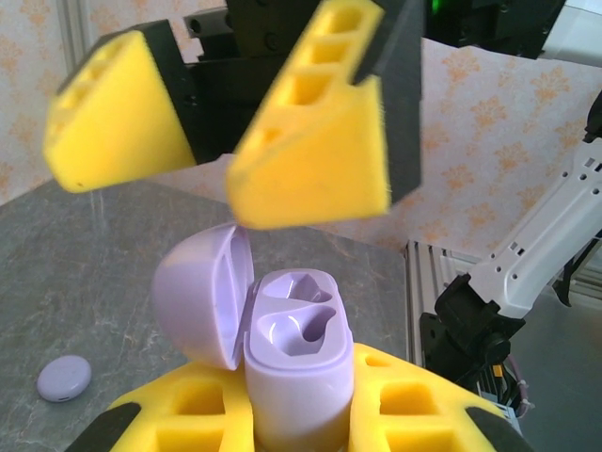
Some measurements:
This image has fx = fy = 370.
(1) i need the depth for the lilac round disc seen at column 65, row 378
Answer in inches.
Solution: 15.2 inches.
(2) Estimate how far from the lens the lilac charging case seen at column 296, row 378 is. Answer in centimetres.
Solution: 5.8 centimetres.
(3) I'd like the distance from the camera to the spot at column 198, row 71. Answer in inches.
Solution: 6.4 inches.
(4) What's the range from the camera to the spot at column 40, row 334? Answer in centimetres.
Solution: 44.2 centimetres.
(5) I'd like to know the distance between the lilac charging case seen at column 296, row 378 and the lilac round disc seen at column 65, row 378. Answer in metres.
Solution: 0.429 metres.
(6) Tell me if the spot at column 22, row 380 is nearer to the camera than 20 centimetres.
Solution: No.
